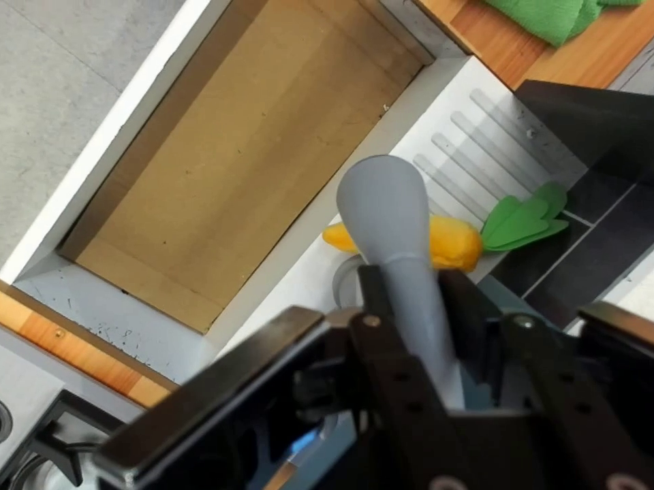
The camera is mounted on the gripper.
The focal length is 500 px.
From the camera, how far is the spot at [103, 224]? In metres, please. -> 0.426 m
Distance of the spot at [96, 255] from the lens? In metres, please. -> 0.431 m
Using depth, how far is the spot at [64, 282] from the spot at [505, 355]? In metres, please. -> 0.385 m
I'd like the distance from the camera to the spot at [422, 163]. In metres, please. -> 0.337 m
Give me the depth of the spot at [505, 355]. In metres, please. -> 0.108 m
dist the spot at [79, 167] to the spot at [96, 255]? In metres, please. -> 0.112 m
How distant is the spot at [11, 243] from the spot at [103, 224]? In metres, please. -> 0.649 m
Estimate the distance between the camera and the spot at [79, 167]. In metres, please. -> 0.343 m
